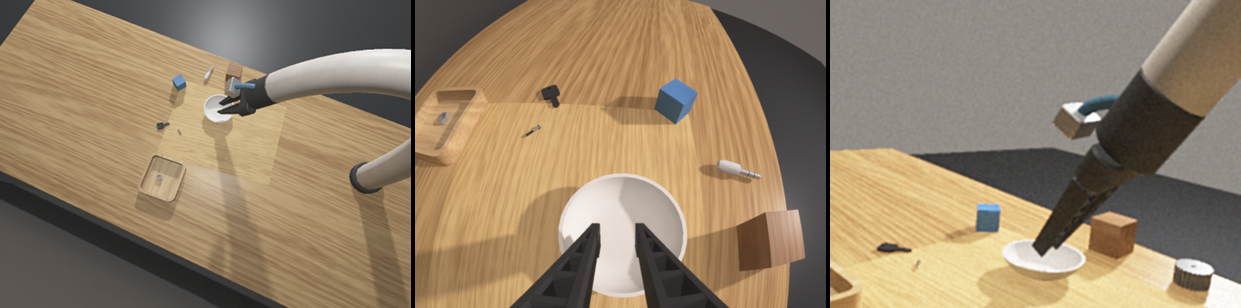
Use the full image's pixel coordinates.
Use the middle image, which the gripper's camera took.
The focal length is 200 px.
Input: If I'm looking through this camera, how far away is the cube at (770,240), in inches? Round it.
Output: 4 in.
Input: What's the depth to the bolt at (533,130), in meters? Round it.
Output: 0.20 m.
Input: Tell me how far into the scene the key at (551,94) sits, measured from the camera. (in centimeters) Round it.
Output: 23 cm.
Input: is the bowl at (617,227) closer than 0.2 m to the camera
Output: Yes.
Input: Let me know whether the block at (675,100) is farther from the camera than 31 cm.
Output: No.
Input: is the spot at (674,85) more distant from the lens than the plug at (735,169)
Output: Yes.
